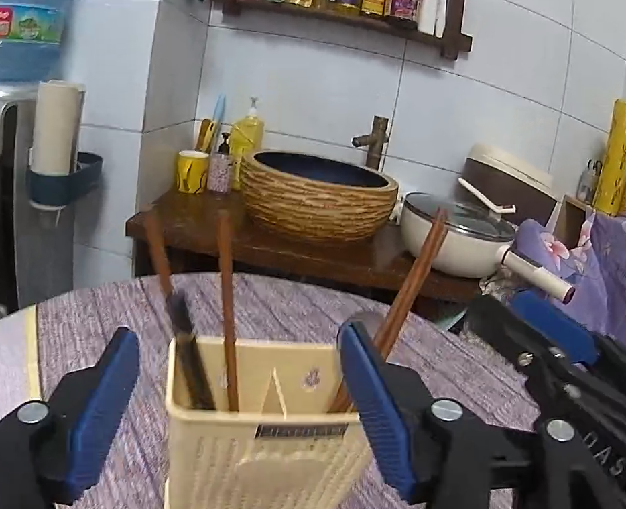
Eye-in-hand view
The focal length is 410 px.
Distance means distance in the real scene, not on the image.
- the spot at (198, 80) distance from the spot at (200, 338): 105.3 centimetres.
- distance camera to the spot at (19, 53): 55.2 centimetres.
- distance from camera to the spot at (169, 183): 104.1 centimetres.
